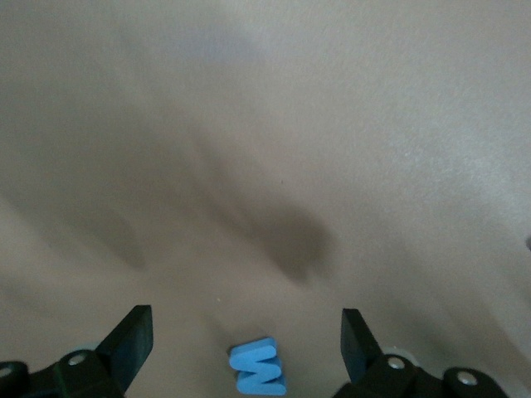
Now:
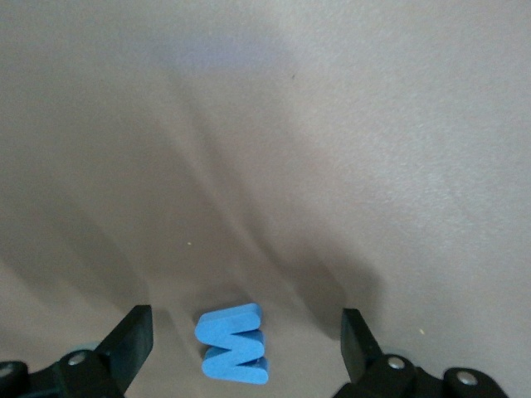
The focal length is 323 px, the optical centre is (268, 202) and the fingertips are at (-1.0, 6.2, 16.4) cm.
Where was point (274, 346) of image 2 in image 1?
[288, 367]
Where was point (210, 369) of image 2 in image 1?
[242, 387]
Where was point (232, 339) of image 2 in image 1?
[257, 365]
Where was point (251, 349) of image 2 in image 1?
[271, 371]
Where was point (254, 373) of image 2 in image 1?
[275, 388]
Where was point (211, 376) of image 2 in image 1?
[245, 393]
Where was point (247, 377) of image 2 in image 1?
[270, 391]
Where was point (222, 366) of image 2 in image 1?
[251, 384]
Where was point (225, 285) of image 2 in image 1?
[247, 325]
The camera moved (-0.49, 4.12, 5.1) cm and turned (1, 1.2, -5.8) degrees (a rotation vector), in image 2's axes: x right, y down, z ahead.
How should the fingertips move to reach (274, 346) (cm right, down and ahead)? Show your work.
Match in image 1: (288, 367)
Lens distortion: small
Corrected for the turn = (288, 367) rotated by (-1, -1.2, 5.8) degrees = (264, 375)
Shift in y = 375 − 346 = 29 px
Pixels from centre = 375 − 202 = 173 px
Depth = (focal length × move down − pixels from centre × move ahead) / shift = (323 × 4.12 − 173 × 5.1) / 29 = (1330.76 − 882.3) / 29 = 448.46 / 29 = 15.5 cm
Right of the camera = (x − centre x) × depth / focal length = (274 − 268) × 15.5 / 323 = 0.3 cm
Down from the camera = (y − centre y) × depth / focal length = (346 − 202) × 15.5 / 323 = 6.9 cm
From the fingertips = (right, down, depth) − fingertips = (0.3, 6.9, 15.5) − (-1.0, 6.2, 16.4) = (1.3, 0.7, -0.9) cm
Between the fingers? yes
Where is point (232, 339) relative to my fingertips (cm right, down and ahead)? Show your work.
Match in image 1: (257, 365)
Lens distortion: small
Corrected for the turn = (257, 365) rotated by (-1, -1.2, 5.8) degrees = (233, 370)
Shift in y = 370 − 339 = 31 px
Pixels from centre = 370 − 202 = 168 px
Depth = (focal length × move down − pixels from centre × move ahead) / shift = (323 × 4.12 − 168 × 5.1) / 31 = (1330.76 − 856.8) / 31 = 473.96 / 31 = 15.3 cm
Right of the camera = (x − centre x) × depth / focal length = (232 − 268) × 15.3 / 323 = -1.7 cm
Down from the camera = (y − centre y) × depth / focal length = (339 − 202) × 15.3 / 323 = 6.5 cm
From the fingertips = (right, down, depth) − fingertips = (-1.7, 6.5, 15.3) − (-1.0, 6.2, 16.4) = (-0.7, 0.3, -1.1) cm
Between the fingers? yes
